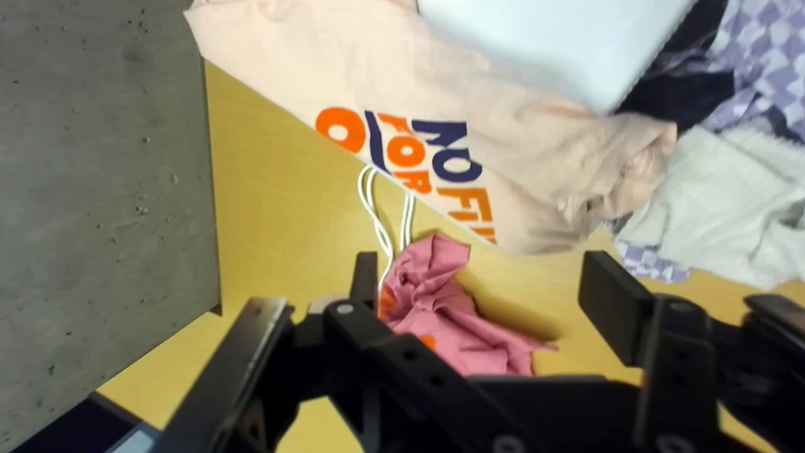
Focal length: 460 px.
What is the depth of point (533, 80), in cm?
33.6
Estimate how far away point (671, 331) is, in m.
0.105
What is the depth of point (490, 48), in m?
0.347
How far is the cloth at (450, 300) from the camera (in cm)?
58.1
